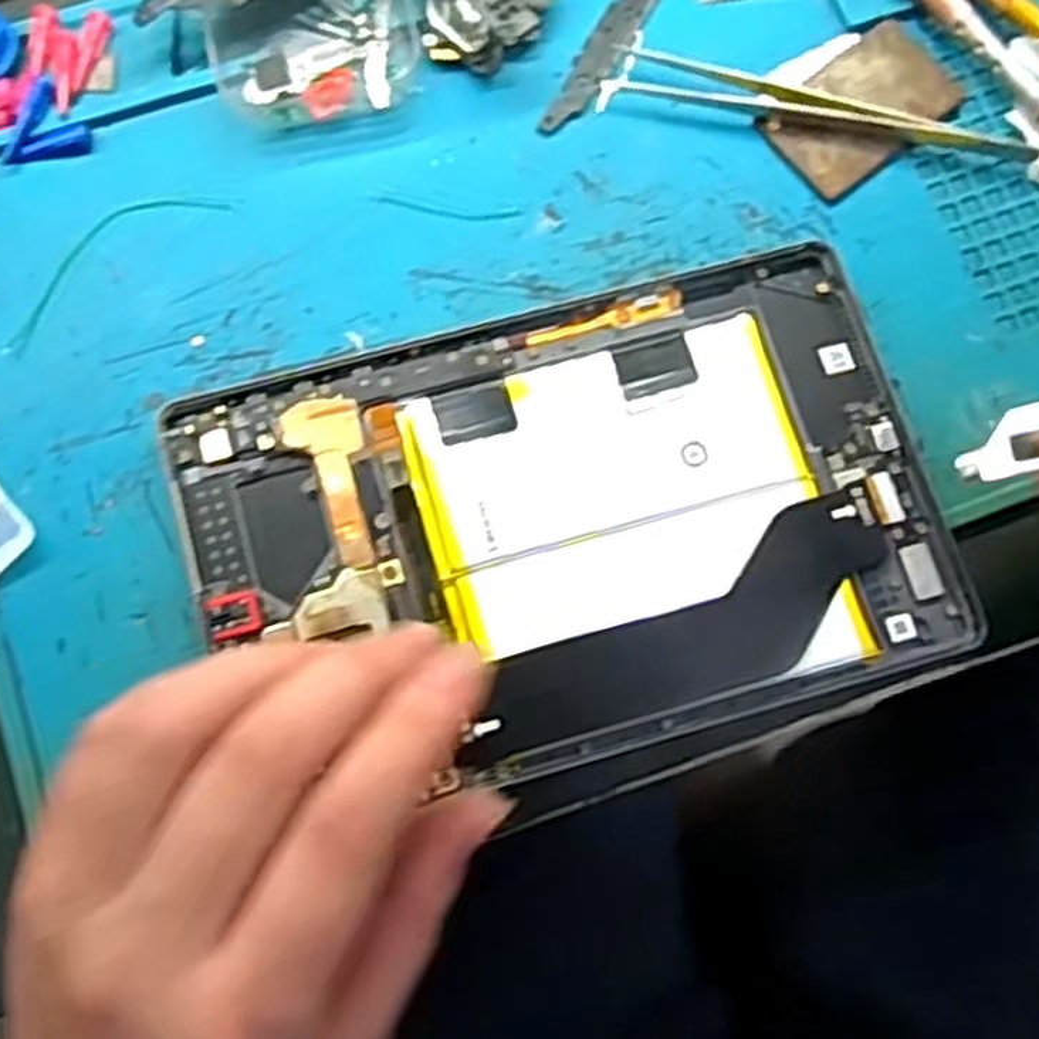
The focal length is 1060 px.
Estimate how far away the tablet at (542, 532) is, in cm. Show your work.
Endpoints: (204, 636), (915, 454)
Actual size ≈ 20.6 cm
Size in the image = √((915 - 204)² + (636 - 454)²) = 734 px
Distance from the camera = focal length × actual size / size in the image = 1060 × 20.6 / 734 = 29.7 cm
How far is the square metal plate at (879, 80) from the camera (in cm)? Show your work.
Endpoints: (792, 170), (931, 53)
Actual size ≈ 5.7 cm
Size in the image = √((931 - 792)² + (170 - 53)²) = 182 px
Distance from the camera = focal length × actual size / size in the image = 1060 × 5.7 / 182 = 33.2 cm
